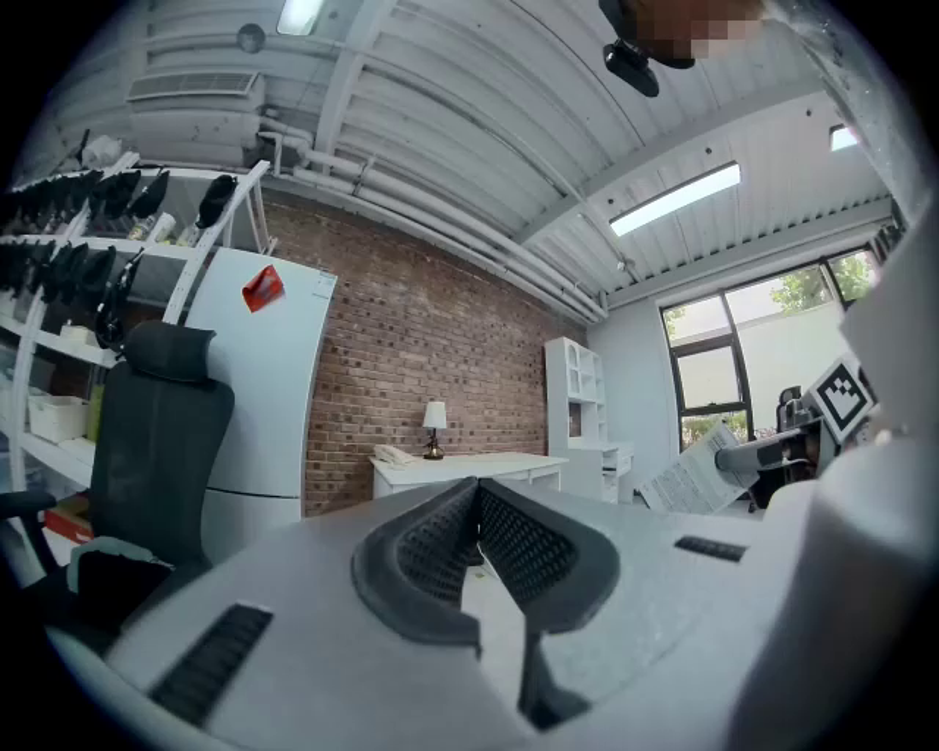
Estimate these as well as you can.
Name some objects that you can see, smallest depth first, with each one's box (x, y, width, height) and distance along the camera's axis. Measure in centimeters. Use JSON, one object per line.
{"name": "white telephone", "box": [374, 444, 44, 24], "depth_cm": 111.3}
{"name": "white desk", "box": [370, 453, 198, 46], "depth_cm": 129.8}
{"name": "table lamp", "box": [424, 400, 22, 61], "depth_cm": 139.4}
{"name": "white cabinet", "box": [546, 339, 86, 164], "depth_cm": 166.8}

